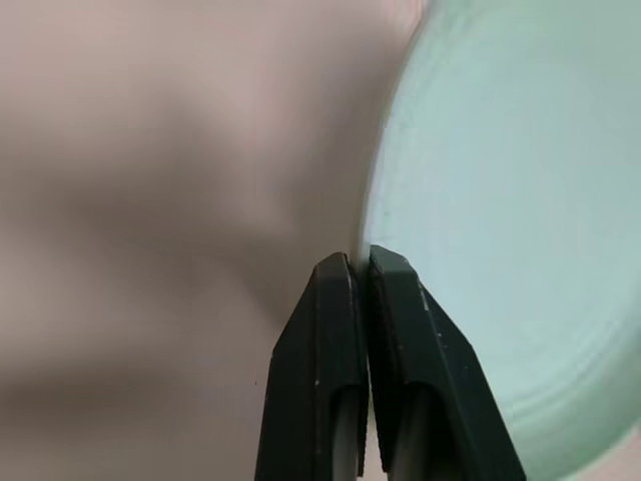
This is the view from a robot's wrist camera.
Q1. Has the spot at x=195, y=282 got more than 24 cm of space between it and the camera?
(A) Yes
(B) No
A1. (B)

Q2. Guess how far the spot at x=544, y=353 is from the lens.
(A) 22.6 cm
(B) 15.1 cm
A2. (B)

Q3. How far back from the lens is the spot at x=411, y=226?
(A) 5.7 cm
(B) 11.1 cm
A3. (B)

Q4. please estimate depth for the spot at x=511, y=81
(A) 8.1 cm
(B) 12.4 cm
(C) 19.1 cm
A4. (B)

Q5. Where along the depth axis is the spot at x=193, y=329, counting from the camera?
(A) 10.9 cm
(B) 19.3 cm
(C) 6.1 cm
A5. (A)

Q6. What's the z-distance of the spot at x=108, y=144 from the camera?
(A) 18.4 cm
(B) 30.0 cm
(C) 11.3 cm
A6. (C)

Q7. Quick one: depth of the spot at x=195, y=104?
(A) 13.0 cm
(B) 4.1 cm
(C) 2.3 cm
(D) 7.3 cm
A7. (A)

